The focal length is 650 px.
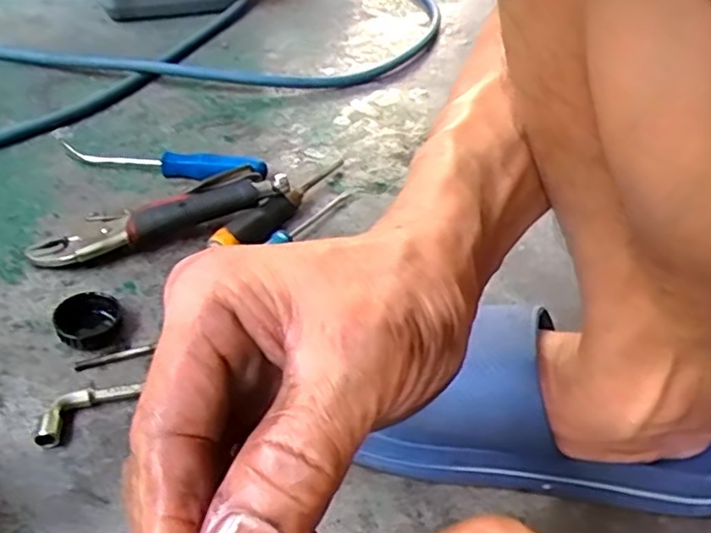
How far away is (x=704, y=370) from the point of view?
34.5cm

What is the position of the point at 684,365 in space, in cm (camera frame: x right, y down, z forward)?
(17.0, 5.1, 33.7)

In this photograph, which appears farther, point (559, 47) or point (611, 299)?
point (611, 299)

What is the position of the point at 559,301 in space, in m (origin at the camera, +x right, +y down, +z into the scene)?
(0.169, 0.029, 0.542)

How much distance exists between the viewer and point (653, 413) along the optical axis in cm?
35.1

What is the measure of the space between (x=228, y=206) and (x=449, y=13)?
0.702 metres

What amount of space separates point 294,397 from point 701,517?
356 millimetres

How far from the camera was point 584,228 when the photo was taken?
0.942 feet

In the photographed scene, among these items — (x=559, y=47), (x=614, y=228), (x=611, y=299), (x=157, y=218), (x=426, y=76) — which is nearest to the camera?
(x=559, y=47)

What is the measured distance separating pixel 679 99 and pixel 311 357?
0.124 meters

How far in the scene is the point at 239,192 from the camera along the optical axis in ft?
1.835

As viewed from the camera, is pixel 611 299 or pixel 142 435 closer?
pixel 142 435

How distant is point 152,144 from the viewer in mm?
672

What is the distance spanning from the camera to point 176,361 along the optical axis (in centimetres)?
16.7

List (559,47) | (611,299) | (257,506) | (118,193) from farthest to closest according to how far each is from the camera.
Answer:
(118,193) → (611,299) → (559,47) → (257,506)

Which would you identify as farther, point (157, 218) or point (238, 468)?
point (157, 218)

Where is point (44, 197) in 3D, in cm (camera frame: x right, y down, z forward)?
(-27.8, -6.2, 58.2)

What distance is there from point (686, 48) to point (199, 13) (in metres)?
0.853

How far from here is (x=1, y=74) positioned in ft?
2.419

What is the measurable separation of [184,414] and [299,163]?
0.521 meters

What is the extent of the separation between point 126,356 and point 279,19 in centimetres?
66.3

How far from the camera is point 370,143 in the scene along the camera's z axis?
28.15 inches

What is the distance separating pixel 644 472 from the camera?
39.8 cm
